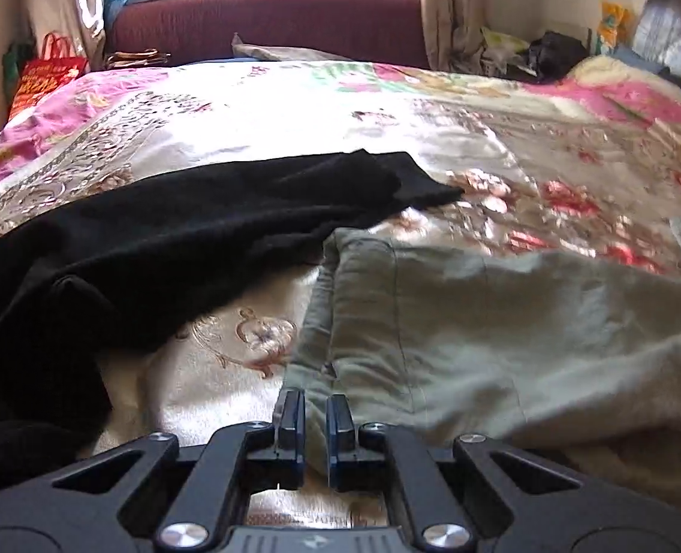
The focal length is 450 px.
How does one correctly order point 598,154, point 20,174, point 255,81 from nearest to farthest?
point 20,174 < point 598,154 < point 255,81

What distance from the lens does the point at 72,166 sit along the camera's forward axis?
50.3 centimetres

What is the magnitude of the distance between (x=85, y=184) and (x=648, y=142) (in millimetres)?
1090

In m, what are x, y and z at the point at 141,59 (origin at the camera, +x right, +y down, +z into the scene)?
(-0.850, -0.967, 1.656)

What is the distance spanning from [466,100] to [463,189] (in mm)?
529

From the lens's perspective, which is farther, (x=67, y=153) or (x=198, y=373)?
(x=67, y=153)

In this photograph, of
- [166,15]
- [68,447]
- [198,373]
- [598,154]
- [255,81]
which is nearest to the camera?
[68,447]

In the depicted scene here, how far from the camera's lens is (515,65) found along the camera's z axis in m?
1.764

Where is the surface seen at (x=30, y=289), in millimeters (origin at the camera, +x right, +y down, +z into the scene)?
(-175, 5, 211)

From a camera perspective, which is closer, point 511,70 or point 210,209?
point 210,209

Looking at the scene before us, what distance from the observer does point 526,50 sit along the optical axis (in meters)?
1.855

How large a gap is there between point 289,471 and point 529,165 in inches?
23.80

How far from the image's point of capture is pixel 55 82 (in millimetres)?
1636

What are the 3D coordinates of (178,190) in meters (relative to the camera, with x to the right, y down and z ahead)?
(-0.128, -0.070, 0.338)

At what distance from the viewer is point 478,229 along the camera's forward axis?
39.1cm

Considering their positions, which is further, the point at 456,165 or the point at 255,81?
the point at 255,81

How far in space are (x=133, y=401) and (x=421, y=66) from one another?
87.35 inches

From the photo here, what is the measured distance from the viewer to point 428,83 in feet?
3.405

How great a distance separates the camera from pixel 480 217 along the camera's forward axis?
1.382 ft

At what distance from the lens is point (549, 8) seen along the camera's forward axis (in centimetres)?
197.7

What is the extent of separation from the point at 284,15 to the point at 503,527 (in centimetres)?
225.1

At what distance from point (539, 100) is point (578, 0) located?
4.423 ft

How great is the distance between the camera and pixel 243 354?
0.819 ft
